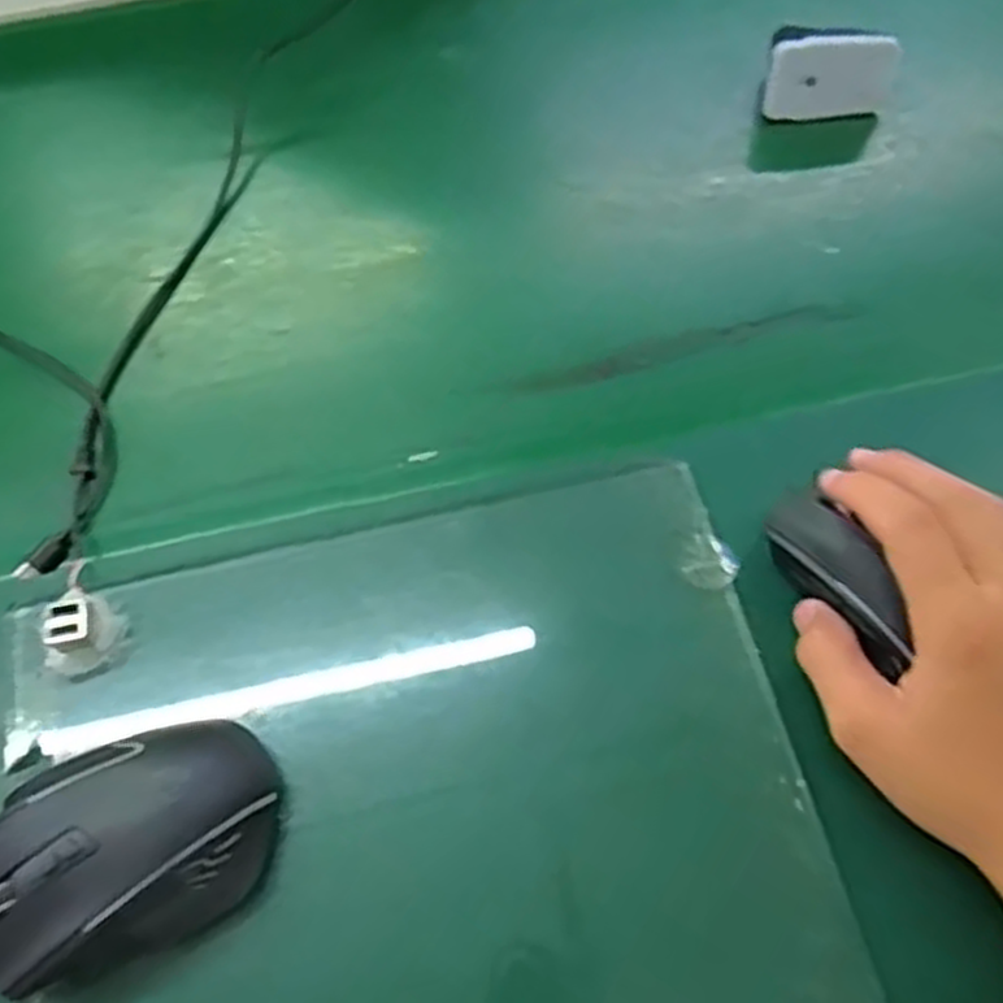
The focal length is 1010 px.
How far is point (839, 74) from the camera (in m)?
0.544
